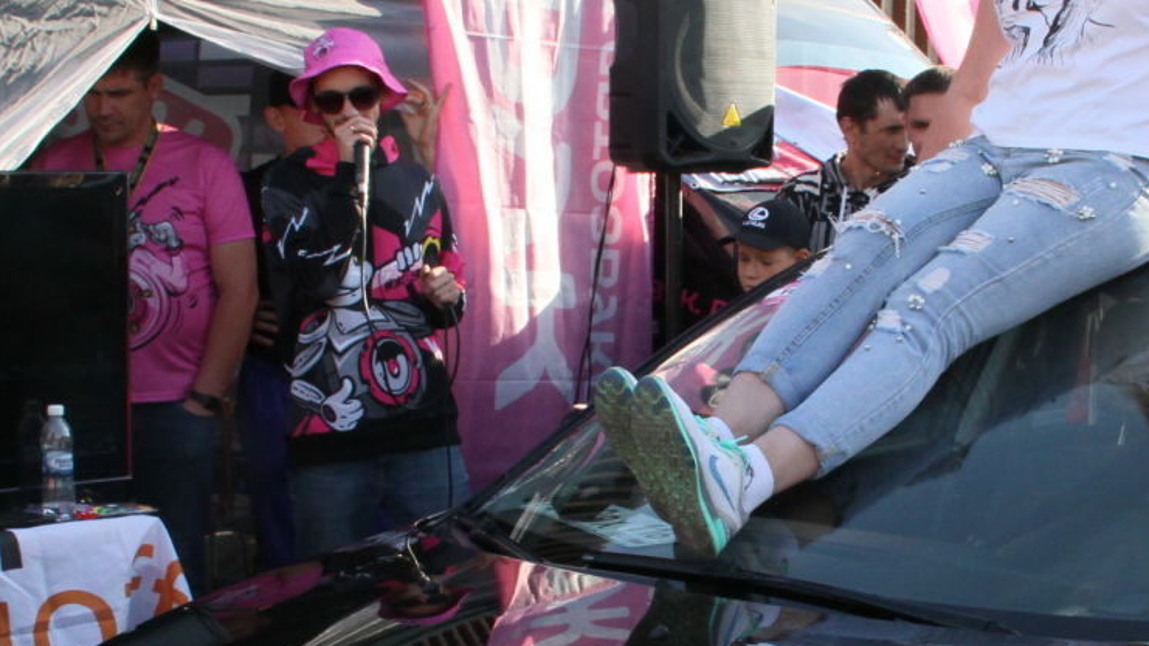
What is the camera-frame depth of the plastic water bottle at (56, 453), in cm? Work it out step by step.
Edge pixels: (51, 403), (61, 516)
Actual size across the line of sight ≈ 28.1 cm
Size in the image = sqrt((61 - 51)^2 + (516 - 403)^2) = 113 px
Focal length ≈ 2220 px
Depth = focal length * actual size / size in the image = 2220 * 28.1 / 113 = 552.1 cm
